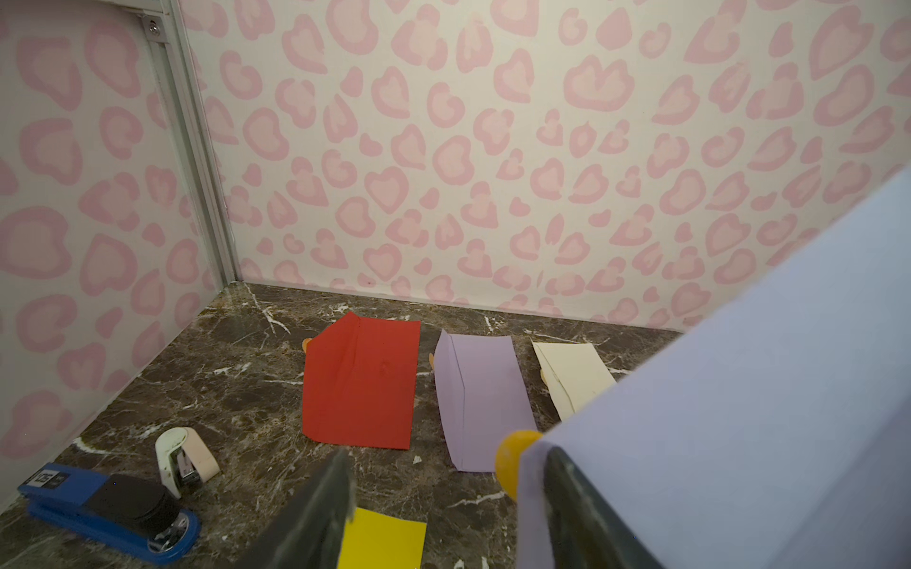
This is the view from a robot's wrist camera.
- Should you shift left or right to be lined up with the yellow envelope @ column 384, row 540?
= left
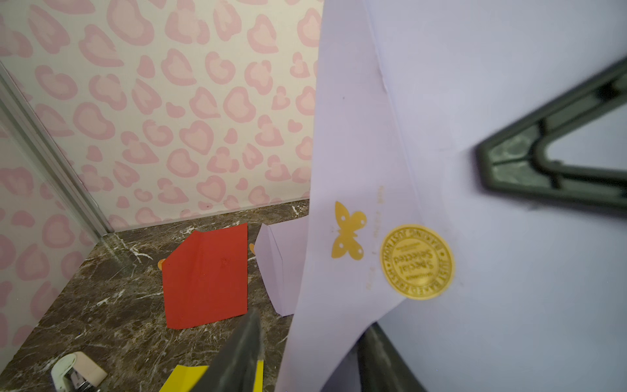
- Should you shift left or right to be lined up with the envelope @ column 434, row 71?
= right
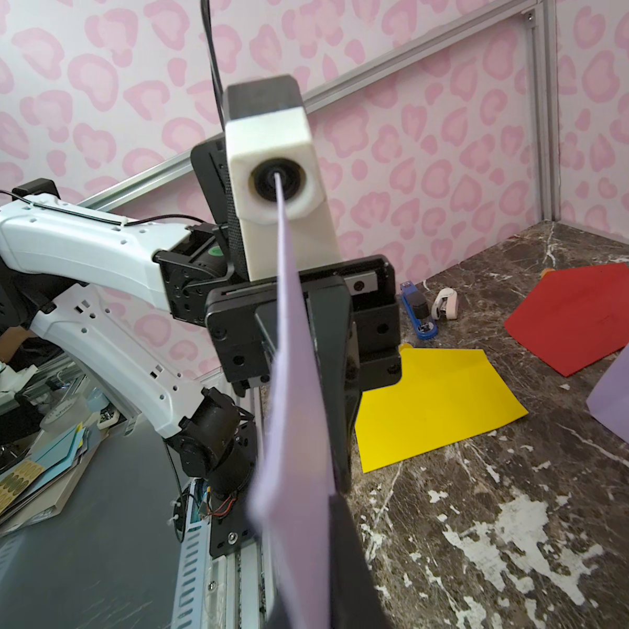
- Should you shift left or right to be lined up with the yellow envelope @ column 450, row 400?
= right
